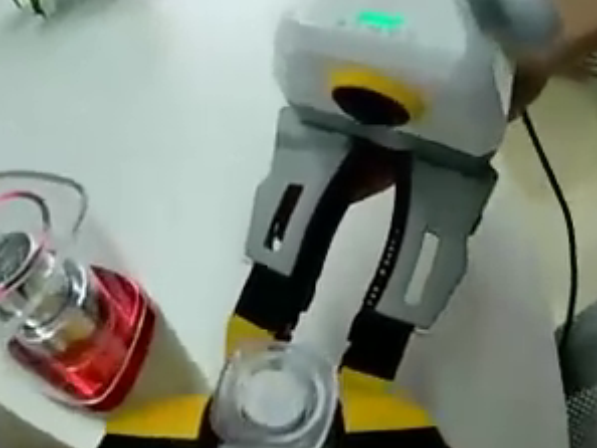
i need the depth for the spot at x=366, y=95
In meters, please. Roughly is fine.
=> 0.11 m
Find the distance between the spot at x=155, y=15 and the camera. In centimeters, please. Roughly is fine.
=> 55 cm
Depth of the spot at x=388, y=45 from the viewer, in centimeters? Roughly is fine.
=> 9 cm
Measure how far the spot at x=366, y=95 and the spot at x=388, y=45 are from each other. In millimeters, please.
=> 16 mm
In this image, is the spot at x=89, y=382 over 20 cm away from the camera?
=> no
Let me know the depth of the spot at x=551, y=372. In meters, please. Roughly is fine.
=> 0.21 m
